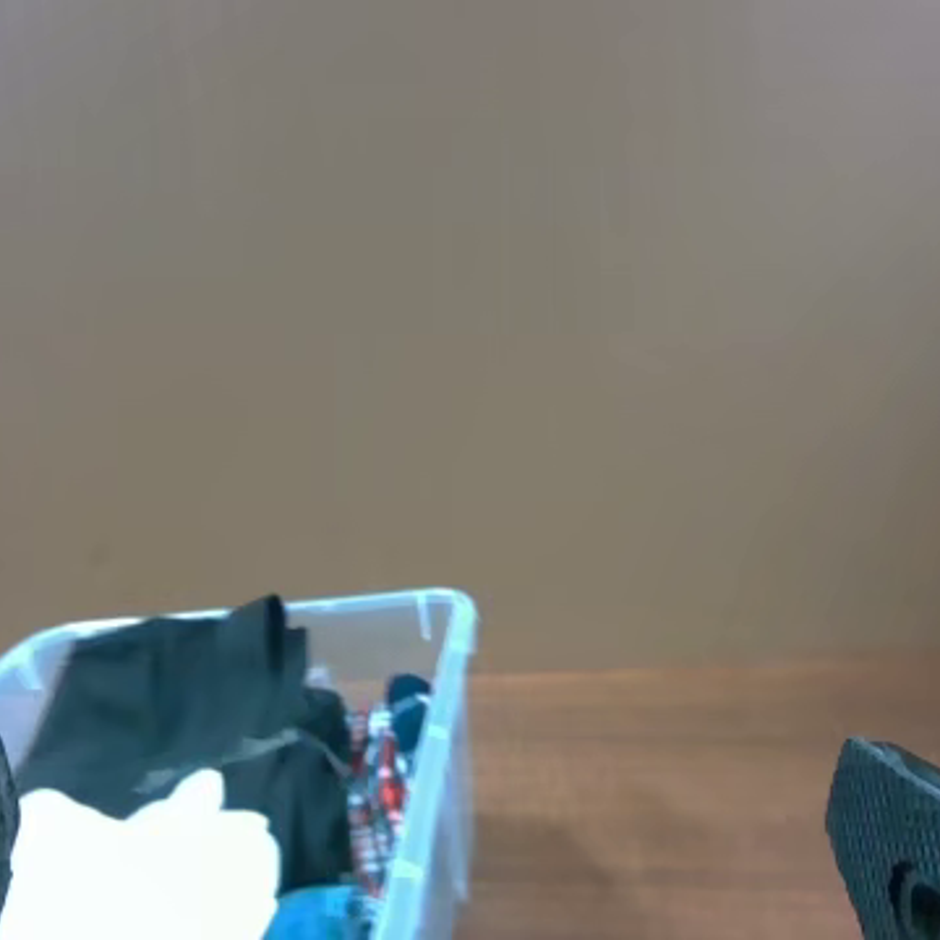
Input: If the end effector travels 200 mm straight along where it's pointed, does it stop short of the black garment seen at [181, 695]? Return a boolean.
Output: true
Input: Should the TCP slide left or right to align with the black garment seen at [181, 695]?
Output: With the gripper as reference, the black garment seen at [181, 695] sits to the left.
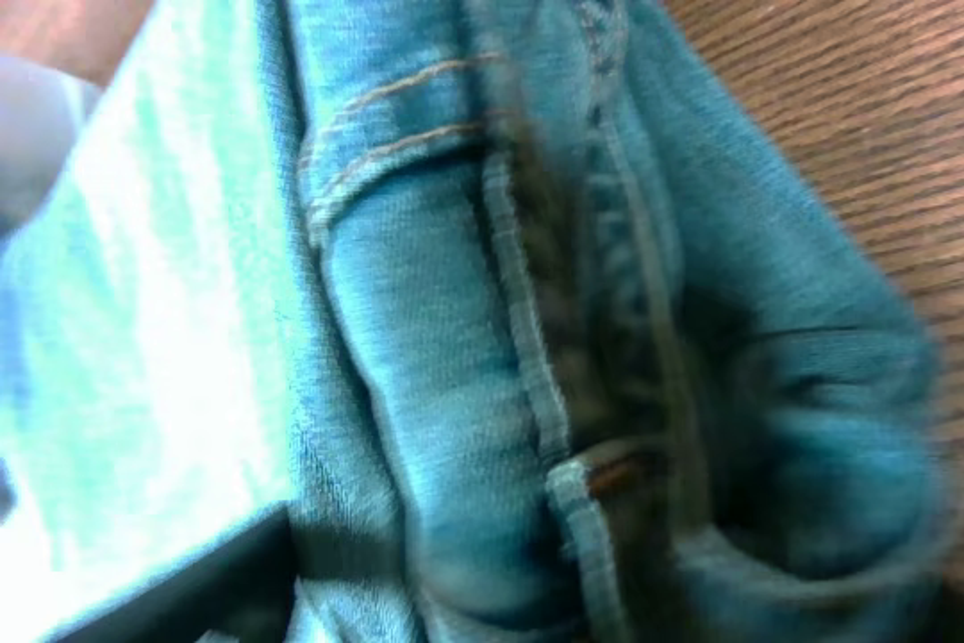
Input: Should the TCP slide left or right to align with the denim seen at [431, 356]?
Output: With the gripper as reference, the denim seen at [431, 356] sits to the left.
